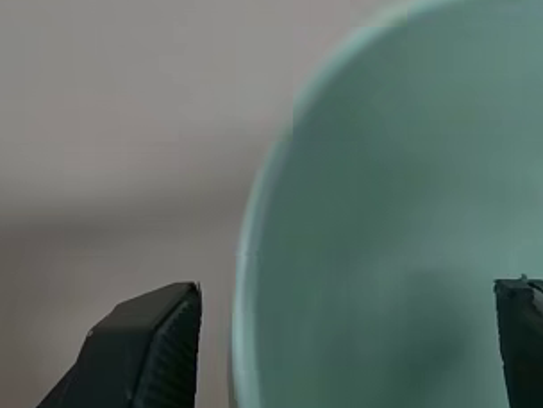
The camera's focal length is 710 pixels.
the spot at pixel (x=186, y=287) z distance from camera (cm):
9.5
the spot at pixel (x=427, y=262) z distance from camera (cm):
13.8
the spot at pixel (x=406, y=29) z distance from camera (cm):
12.2
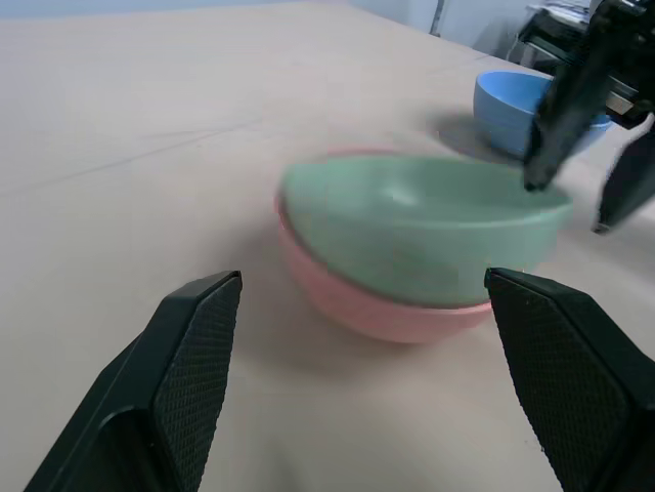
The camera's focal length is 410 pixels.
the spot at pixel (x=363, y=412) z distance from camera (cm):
18.2
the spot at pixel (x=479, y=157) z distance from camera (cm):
41.2
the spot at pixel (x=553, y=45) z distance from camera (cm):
20.6
